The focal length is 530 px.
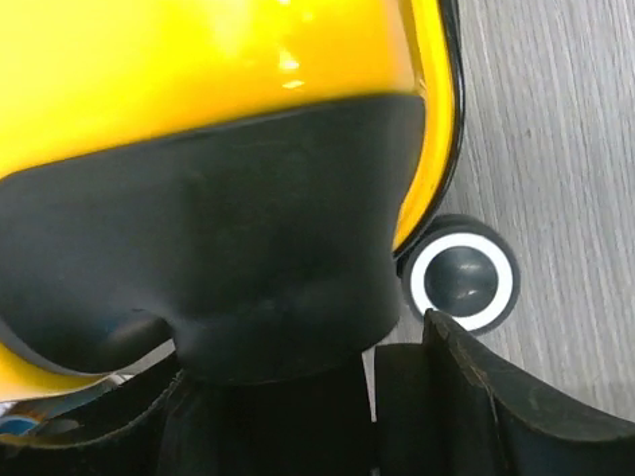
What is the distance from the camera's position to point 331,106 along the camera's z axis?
72 millimetres

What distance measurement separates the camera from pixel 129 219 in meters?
0.08

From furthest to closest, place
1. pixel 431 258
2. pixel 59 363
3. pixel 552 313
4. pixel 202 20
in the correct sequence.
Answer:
pixel 552 313, pixel 431 258, pixel 59 363, pixel 202 20

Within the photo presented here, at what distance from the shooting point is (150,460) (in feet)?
0.24

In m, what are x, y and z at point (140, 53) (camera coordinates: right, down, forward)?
(-0.022, -0.023, 0.069)

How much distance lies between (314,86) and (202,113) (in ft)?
0.05

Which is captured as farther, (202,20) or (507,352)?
(507,352)

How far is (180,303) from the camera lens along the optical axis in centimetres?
8.5

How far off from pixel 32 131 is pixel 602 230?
0.851ft

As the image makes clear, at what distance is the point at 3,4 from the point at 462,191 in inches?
9.36

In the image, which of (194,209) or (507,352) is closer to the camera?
(194,209)

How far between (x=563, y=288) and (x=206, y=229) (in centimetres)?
24.2

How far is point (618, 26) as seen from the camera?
24.0 centimetres

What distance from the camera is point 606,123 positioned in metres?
0.25

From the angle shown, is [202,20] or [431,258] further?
[431,258]

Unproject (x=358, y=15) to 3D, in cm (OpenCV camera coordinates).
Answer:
(0.5, -2.9, 6.9)

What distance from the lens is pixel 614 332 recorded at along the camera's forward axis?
266mm

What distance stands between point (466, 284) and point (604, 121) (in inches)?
4.17

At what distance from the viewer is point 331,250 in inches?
3.25

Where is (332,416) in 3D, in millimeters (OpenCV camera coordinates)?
(3, 36, 106)

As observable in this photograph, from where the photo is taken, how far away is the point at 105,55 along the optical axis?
0.07m

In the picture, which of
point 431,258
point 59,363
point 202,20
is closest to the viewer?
point 202,20

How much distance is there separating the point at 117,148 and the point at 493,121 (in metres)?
0.23
